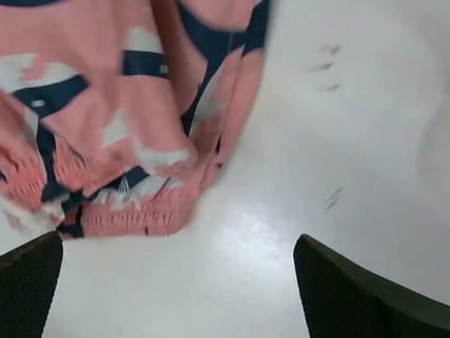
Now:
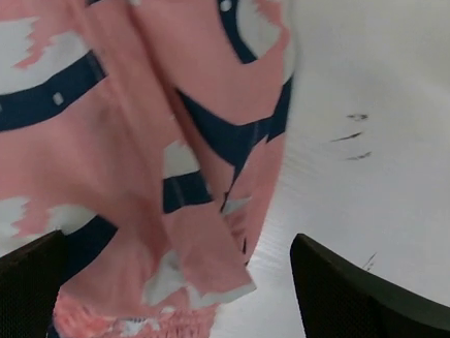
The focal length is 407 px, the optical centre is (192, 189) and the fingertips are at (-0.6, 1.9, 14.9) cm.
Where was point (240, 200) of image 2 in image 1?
[216, 103]
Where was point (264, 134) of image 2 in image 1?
[238, 46]
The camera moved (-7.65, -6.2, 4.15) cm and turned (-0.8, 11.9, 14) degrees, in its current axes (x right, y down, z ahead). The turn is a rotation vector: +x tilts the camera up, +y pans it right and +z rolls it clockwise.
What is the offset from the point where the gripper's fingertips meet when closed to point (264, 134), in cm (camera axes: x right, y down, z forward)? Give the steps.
Same point in image 1: (238, 46)
Lens distortion: small
With the camera's turn undone = (238, 46) rotated by (0.8, -11.9, -14) degrees = (117, 42)
Disparity in x = 117 - 264 = -147 px
Pixels from centre = 117 - 192 = -75 px
Depth = (focal length · move right - pixels from centre · move ahead) / disparity = (407 · (-7.65) - (-75) · 4.15) / (-147) = (-3113.55 - (-311.25)) / (-147) = -2802.3 / (-147) = 19.1 cm
Right of the camera = (x - centre x) · depth / focal length = (264 - 192) · 19.1 / 407 = 3.4 cm
Down from the camera = (y - centre y) · depth / focal length = (134 - 189) · 19.1 / 407 = -2.6 cm
From the fingertips = (right, down, depth) - fingertips = (3.4, -2.6, 19.1) - (-0.6, 1.9, 14.9) = (4.0, -4.5, 4.2) cm
Between the fingers? no
